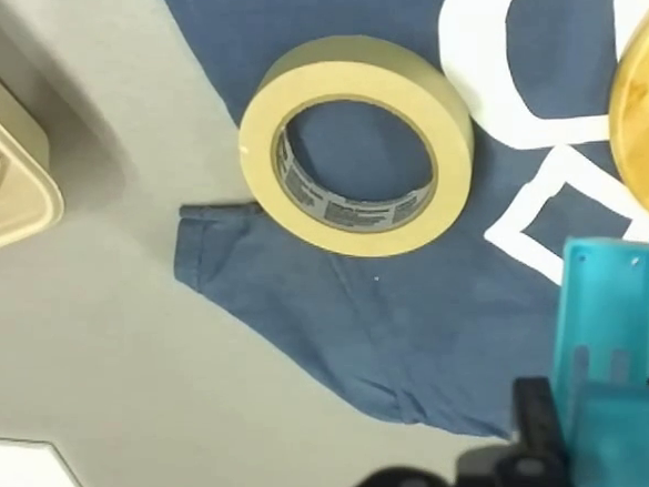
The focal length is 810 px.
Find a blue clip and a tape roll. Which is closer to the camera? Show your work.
Blue clip: at (641, 428), depth ≈ 13.9 cm
Tape roll: at (340, 68), depth ≈ 35.9 cm
Compare the depths: 13.9 < 35.9
Answer: blue clip
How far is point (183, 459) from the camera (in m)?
0.68
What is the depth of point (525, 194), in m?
0.42
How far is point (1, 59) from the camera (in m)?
0.41
